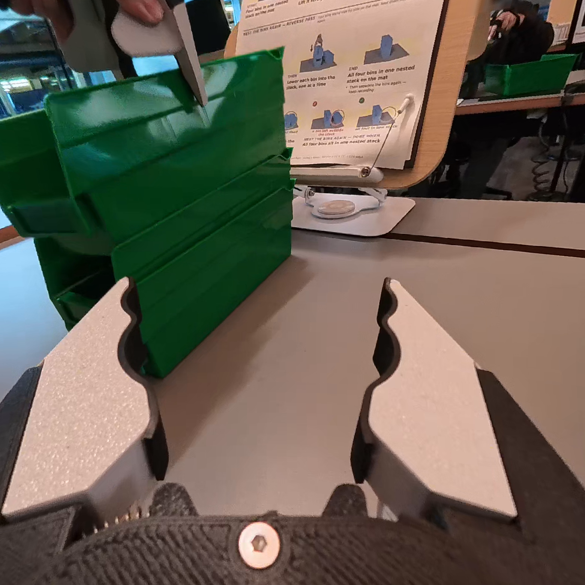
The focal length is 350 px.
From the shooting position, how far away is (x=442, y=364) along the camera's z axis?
0.297ft

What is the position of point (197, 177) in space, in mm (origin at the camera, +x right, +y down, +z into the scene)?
(-83, -98, 290)

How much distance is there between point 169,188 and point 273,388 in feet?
0.595

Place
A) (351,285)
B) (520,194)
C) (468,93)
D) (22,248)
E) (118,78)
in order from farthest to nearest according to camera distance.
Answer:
(520,194)
(468,93)
(22,248)
(351,285)
(118,78)

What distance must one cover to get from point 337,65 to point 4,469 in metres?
0.520

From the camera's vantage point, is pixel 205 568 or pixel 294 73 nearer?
pixel 205 568

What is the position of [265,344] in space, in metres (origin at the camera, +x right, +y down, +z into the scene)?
(-0.029, 0.051, 0.336)

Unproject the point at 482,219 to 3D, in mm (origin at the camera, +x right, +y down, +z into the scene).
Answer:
(267, -105, 532)

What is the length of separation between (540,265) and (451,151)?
1.786 meters

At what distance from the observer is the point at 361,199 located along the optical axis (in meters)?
0.636

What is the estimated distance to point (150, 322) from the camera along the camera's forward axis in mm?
272

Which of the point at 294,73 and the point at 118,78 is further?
the point at 294,73

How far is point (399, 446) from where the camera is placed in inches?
2.71

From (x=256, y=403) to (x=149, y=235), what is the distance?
0.511 feet

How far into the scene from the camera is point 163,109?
25.0cm

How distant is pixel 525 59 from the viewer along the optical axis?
1.560 meters

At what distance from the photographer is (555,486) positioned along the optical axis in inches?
2.57

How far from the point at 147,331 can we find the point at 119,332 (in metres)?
0.195

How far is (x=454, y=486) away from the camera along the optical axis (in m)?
0.063

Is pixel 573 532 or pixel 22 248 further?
pixel 22 248

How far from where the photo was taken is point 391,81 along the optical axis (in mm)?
426

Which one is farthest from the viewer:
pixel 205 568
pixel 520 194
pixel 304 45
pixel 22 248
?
pixel 520 194

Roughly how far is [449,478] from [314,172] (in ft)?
1.421
